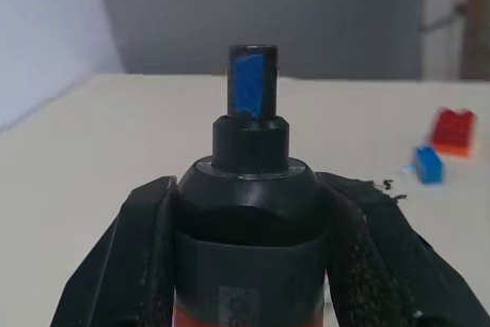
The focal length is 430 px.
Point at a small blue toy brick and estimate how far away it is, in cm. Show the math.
Pixel: (428, 164)
Opposite edges: (428, 146), (428, 183)
Span in pixels = 183 - 146 = 37 px
Real span ≈ 3.3 cm
Depth = focal length · real span / span in pixels = 430 · 3.3 / 37 = 38.4 cm
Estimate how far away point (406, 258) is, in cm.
6.5
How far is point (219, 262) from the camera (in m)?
0.081
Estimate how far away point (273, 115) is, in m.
0.086
